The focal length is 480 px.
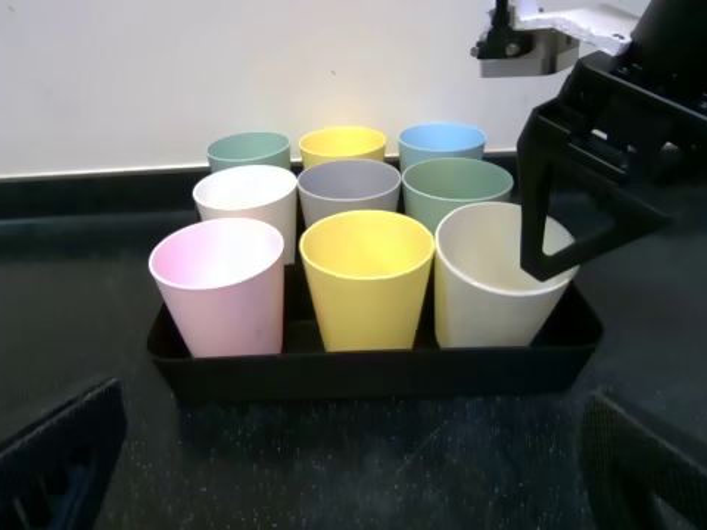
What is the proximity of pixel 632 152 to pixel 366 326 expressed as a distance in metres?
0.147

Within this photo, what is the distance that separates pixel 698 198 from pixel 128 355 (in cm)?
54.3

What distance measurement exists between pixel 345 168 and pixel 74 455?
303 millimetres

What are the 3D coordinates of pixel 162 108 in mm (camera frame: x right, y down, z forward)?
(-183, -151, 447)

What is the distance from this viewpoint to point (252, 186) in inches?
14.43

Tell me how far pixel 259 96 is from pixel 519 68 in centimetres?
27.2

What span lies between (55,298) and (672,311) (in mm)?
475

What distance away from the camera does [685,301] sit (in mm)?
359

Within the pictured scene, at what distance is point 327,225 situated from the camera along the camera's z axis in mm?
293

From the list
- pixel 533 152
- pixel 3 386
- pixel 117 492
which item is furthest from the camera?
pixel 3 386

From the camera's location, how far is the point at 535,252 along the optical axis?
9.26 inches

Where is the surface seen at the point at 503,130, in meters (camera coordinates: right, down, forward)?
(0.144, -0.131, 0.471)

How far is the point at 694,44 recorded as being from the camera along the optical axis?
0.609 ft

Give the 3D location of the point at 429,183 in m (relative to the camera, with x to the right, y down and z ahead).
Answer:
(0.057, -0.062, 0.369)

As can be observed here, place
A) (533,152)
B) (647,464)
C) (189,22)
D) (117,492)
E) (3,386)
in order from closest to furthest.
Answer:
(647,464), (533,152), (117,492), (3,386), (189,22)

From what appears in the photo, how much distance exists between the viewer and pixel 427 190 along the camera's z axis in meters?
0.370

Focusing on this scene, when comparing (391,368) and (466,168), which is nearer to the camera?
(391,368)

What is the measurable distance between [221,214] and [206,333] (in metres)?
0.099

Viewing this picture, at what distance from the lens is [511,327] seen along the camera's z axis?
260 mm

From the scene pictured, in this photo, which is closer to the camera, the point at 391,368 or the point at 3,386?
the point at 391,368

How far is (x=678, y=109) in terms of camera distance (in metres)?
0.184

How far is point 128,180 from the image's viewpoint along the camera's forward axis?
471mm
